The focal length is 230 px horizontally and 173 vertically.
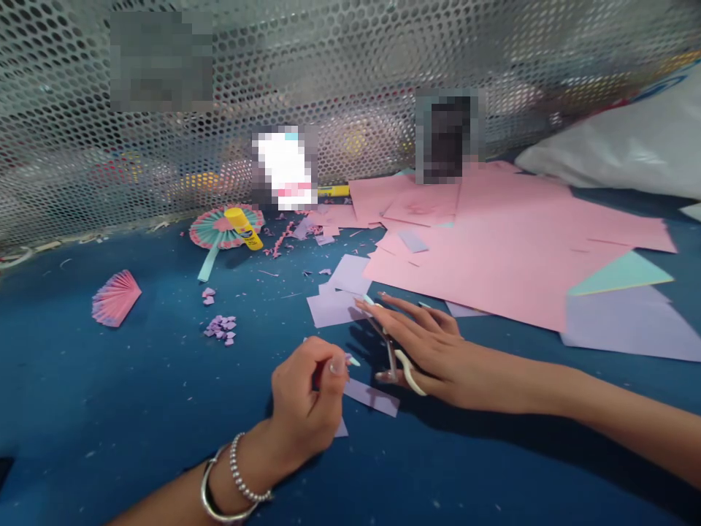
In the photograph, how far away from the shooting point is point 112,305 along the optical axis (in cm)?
26.8

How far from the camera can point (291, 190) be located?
40.2cm

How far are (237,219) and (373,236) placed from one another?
0.209m

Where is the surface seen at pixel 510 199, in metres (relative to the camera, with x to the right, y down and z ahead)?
(0.241, -0.131, 0.426)

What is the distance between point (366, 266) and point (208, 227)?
0.964 feet

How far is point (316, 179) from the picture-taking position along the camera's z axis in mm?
422

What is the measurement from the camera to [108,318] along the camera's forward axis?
256mm

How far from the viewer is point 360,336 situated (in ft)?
0.906

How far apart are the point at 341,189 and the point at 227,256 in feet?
0.865

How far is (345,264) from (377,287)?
0.202 ft

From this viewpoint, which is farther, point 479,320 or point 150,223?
point 150,223

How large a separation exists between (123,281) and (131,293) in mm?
33

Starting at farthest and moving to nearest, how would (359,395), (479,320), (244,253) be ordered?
(244,253) → (479,320) → (359,395)

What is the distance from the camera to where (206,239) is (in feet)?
1.174

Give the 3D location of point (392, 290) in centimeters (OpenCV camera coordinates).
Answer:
(5.2, 4.8, 31.8)

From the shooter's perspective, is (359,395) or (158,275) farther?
(158,275)

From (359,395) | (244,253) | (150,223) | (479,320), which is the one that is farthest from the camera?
(150,223)

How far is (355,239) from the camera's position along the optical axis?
0.375m

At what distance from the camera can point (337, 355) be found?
17.0 cm

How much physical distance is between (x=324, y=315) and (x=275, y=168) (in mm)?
336

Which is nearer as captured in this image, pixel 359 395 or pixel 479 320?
pixel 359 395

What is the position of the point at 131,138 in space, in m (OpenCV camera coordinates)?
(-0.969, -0.751, 0.827)

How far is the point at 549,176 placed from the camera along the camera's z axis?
1.532 feet
